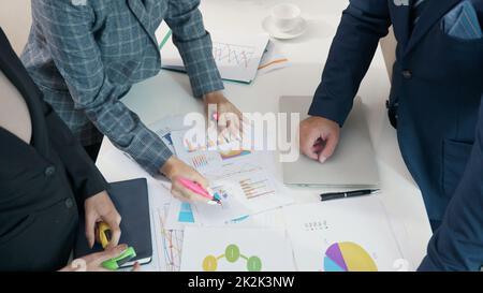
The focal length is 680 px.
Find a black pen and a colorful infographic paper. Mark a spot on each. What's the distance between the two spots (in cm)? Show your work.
Black pen: at (347, 194), depth ≈ 151.5 cm
Colorful infographic paper: at (342, 236), depth ≈ 145.1 cm
Gap in the image plane ≈ 8.7 cm
Depth gap = 151.5 − 145.1 = 6.4 cm
Straight-line distance = √(gap in the image plane² + depth gap²) = √(8.7² + 6.4²) = 10.8 cm
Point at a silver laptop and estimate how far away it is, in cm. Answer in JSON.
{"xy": [342, 159], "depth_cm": 157.1}
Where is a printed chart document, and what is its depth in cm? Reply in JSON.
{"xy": [225, 182], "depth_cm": 155.0}
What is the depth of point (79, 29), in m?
1.503
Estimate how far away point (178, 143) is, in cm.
164.0
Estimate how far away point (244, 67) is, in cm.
182.3
